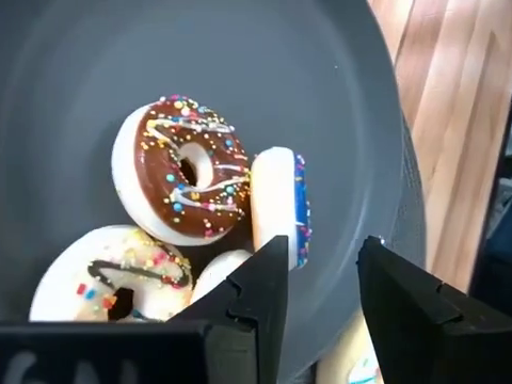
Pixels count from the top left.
Where would the grey plate located at (64, 62) land, bottom or top, once the image is given a quarter-turn counterclockwise? bottom
In a left-to-right scan of the image, is the grey plate located at (64, 62) met after or before the midpoint? before
